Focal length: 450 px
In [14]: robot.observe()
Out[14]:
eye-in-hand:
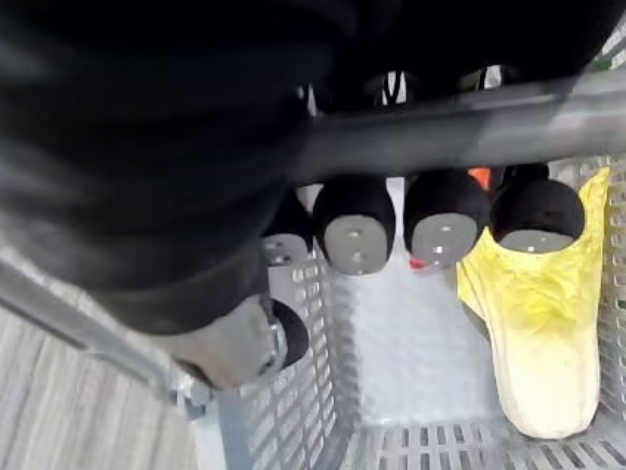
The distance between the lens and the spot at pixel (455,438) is 29.3 cm.
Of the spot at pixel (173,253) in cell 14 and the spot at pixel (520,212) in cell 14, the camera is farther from the spot at pixel (520,212) in cell 14.
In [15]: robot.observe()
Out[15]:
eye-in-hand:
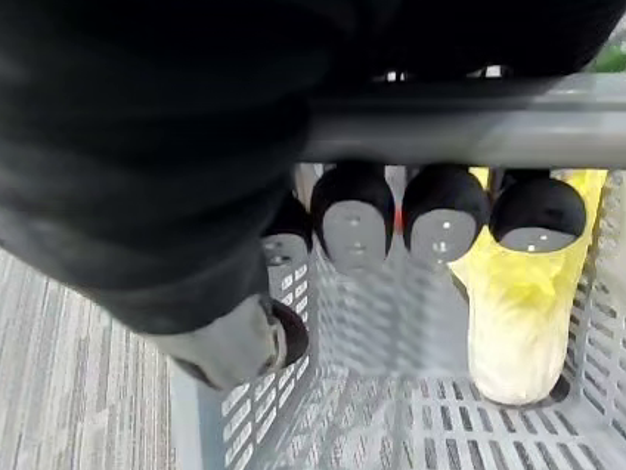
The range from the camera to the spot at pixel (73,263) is 6.5 cm.
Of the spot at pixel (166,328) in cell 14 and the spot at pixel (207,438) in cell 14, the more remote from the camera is the spot at pixel (207,438) in cell 14.
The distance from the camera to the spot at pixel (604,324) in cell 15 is 26.9 cm.
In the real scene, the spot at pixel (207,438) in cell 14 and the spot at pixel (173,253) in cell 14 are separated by 13.4 cm, point to point.
